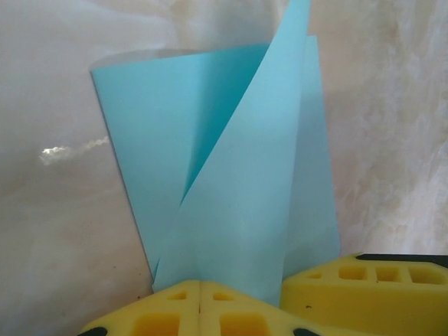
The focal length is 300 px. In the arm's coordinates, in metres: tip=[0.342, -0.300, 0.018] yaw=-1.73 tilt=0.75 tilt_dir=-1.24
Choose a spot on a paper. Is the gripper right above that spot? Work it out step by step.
Paper: at (226, 176)
Spot straight below the gripper: (194, 292)
Offset right in the picture ≈ 0.002 m
Offset up in the picture ≈ 0.038 m
Picture right, in the arm's axes = (cos(yaw), sin(yaw)) = (cos(-1.73), sin(-1.73)) = (-0.159, -0.987)
Picture up, in the arm's axes = (-sin(yaw), cos(yaw)) = (0.987, -0.159)
Move = offset right · picture right + offset up · picture up = 0.002 · (-0.159, -0.987) + 0.038 · (0.987, -0.159) = (0.037, -0.008) m
Target = tip + move = (0.342, -0.300) + (0.037, -0.008) = (0.379, -0.308) m
Length of the move = √(0.037² + (-0.008)²) = 0.038 m
Lined up (within 0.02 m)? 0.038 ≥ 0.02, so no
